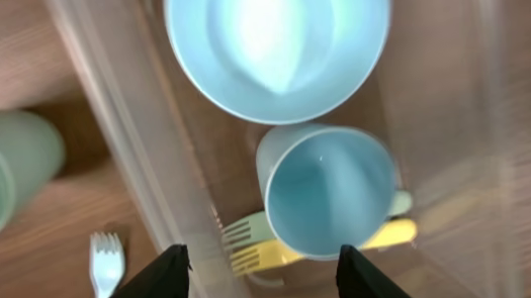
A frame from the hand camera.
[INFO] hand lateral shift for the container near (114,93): 11.0 centimetres left
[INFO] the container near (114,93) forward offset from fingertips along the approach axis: 16.0 centimetres
